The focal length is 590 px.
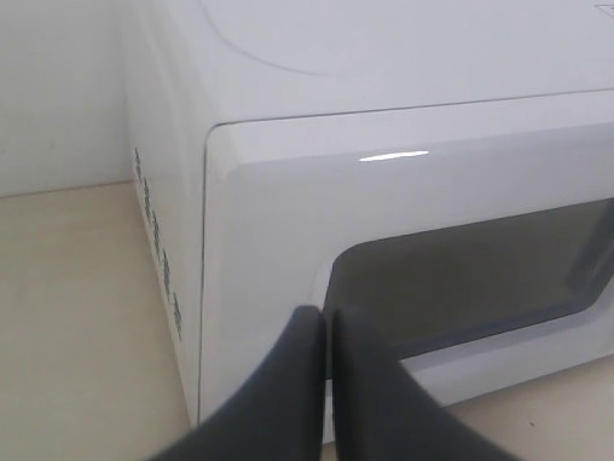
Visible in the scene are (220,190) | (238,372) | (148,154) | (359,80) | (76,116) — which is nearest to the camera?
(220,190)

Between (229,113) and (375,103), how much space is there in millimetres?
61

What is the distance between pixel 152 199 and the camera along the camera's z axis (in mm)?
441

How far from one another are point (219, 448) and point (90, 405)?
403mm

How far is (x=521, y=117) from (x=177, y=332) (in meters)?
0.27

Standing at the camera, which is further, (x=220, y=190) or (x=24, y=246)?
(x=24, y=246)

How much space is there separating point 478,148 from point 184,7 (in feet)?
0.54

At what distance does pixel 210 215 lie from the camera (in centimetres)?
24.5

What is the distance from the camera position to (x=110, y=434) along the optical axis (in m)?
0.42

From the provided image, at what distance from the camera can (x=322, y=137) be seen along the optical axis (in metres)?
0.23

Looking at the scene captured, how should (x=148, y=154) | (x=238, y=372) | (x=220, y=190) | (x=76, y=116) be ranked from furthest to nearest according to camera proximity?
1. (x=76, y=116)
2. (x=148, y=154)
3. (x=238, y=372)
4. (x=220, y=190)

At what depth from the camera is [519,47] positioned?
30.3cm

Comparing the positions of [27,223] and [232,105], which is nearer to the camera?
[232,105]

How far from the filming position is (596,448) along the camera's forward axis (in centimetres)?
44.5

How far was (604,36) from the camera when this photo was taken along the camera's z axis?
1.080 feet

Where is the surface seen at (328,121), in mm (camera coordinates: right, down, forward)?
(8, -43, 234)

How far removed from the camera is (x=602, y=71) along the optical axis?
294 millimetres

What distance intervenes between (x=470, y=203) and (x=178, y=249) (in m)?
0.18

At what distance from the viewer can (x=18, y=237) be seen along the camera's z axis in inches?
21.47

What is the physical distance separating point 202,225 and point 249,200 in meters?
0.05

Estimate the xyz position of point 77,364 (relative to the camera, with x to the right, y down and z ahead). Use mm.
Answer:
(-169, 99, 454)

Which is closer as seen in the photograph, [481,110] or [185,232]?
[481,110]

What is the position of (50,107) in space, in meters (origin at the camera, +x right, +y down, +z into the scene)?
(-0.218, -0.105, 0.518)
